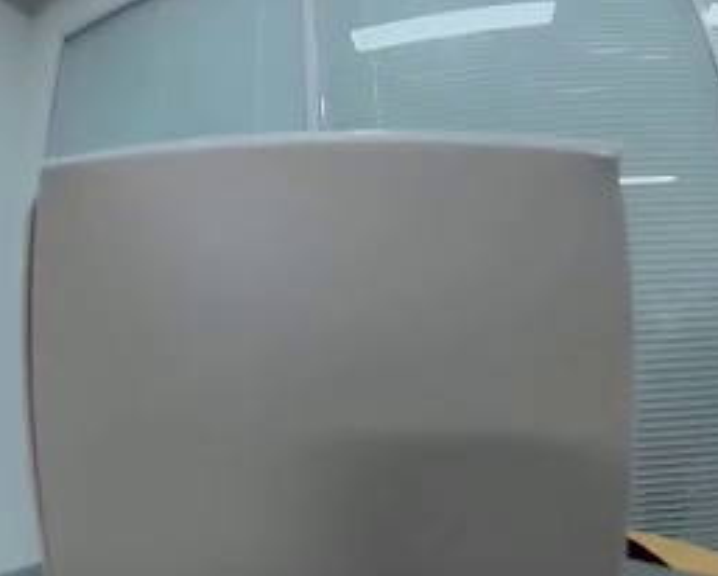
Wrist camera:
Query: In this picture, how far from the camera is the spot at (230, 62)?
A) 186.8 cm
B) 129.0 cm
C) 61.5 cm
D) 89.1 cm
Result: B
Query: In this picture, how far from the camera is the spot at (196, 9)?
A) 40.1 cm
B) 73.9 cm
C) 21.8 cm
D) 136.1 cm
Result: D
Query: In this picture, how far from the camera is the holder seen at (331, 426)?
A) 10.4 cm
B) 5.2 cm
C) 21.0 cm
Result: B
